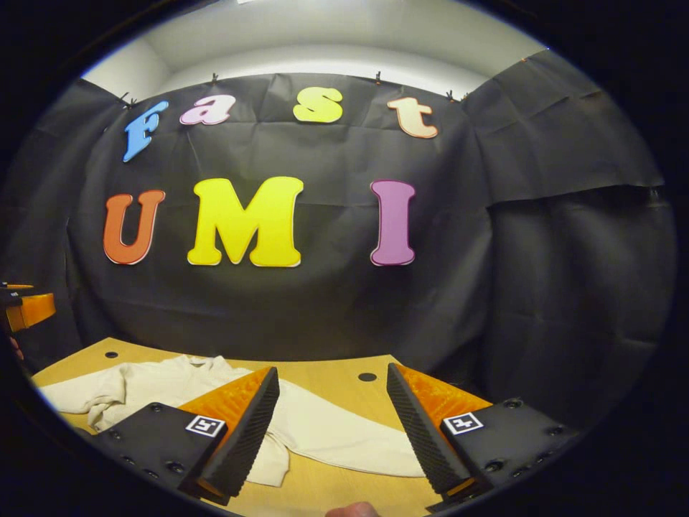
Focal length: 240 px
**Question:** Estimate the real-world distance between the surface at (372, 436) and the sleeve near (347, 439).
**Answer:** 49 mm

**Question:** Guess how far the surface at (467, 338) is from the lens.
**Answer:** 728 mm

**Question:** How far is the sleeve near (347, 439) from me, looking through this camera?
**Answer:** 303 mm

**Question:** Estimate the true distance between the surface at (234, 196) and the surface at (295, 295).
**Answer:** 395 mm

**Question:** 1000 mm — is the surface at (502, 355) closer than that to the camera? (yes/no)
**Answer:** yes

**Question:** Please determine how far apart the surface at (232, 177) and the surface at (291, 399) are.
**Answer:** 737 mm

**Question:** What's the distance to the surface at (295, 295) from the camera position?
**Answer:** 663 mm

